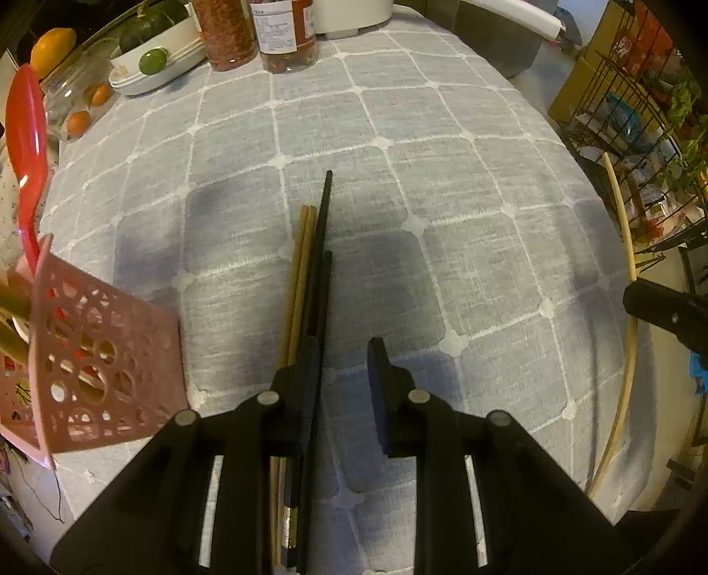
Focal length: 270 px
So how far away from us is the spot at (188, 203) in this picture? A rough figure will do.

16 cm.

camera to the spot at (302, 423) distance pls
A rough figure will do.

7 cm.

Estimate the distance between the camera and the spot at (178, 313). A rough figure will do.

14 cm.

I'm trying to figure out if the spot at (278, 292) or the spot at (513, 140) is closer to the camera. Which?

The spot at (278, 292).

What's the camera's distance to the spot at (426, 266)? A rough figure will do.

15 cm.

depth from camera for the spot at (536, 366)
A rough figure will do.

12 cm.

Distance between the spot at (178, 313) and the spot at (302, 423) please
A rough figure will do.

11 cm.

